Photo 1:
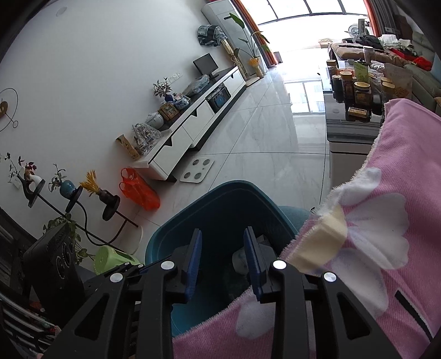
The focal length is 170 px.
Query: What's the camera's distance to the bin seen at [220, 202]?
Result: 0.25m.
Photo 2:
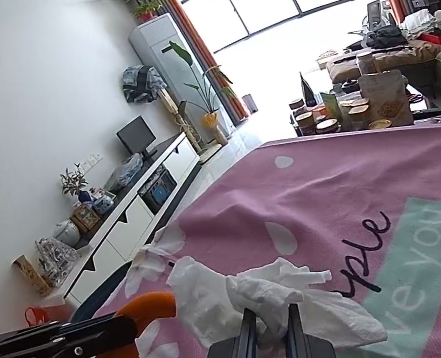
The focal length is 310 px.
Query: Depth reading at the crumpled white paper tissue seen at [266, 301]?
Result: 0.10m.
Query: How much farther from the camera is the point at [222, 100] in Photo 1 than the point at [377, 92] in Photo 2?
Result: 1.03m.
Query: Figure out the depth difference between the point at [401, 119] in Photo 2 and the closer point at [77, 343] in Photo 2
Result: 0.79m.
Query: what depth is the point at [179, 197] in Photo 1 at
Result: 1.40m.
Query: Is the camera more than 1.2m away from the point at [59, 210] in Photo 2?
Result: Yes.
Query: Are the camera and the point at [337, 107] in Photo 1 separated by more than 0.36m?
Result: Yes.
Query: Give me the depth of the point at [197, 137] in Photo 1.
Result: 1.73m.
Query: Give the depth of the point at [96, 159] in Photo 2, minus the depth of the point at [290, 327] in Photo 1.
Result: 2.43m.
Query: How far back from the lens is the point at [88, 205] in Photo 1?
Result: 1.16m.
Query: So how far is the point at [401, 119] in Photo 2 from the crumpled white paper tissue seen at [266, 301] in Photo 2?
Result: 1.06m.
